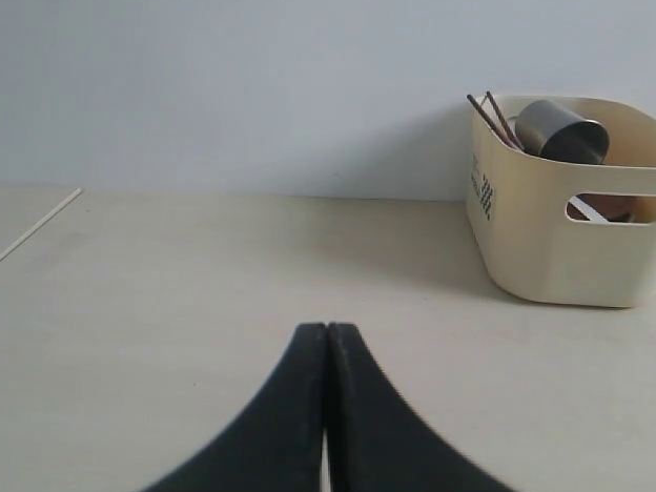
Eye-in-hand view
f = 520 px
nearest pick (point (576, 139), point (583, 378)) ... point (583, 378)
nearest pick (point (547, 383), point (89, 268)) ... point (547, 383)
nearest pick (point (329, 431), point (44, 84)) ... point (329, 431)
point (547, 383) → point (329, 431) length ... 13.6 inches
Euclidean distance point (576, 139) to point (44, 84) ... 23.7 inches
